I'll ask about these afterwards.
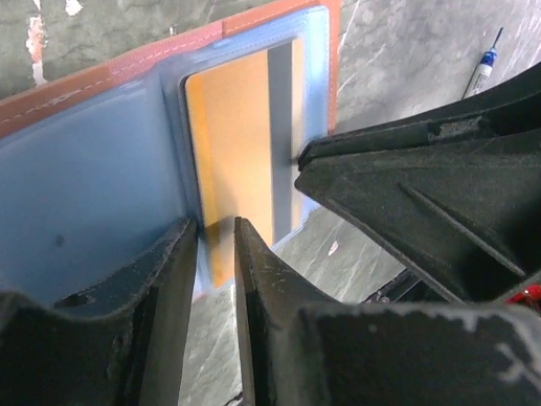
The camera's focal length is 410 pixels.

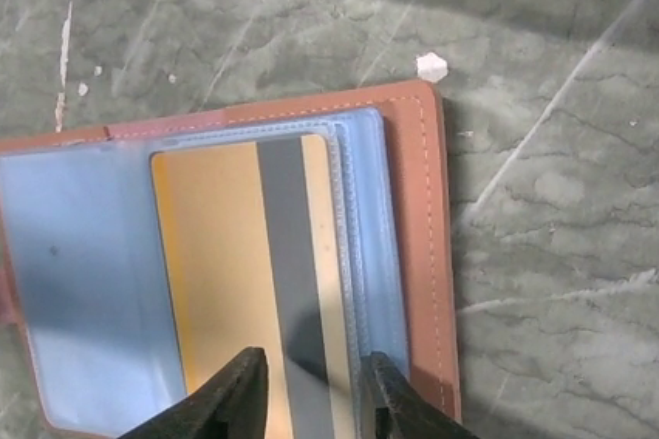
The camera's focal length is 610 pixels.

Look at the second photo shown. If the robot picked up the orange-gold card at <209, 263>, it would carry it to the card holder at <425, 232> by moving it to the right in the frame.
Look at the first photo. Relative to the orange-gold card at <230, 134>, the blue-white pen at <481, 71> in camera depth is farther.
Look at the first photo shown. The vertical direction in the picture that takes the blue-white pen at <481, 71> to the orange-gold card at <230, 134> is down.
